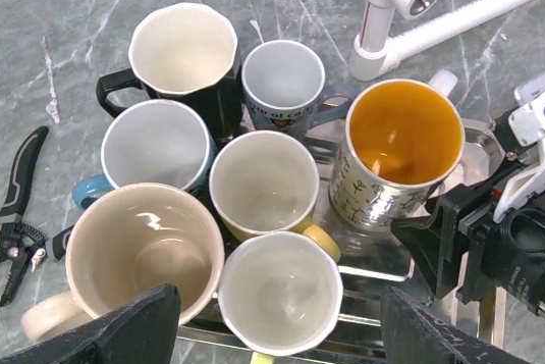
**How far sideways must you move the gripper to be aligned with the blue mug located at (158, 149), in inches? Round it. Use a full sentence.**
The left/right gap between the gripper fingers and the blue mug located at (158, 149) measures 4 in left.

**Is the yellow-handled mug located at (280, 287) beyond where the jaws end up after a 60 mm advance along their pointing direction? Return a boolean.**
True

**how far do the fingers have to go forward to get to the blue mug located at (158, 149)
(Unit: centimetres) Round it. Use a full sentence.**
The forward offset of the blue mug located at (158, 149) from the gripper's fingertips along the approach axis is 20 cm.

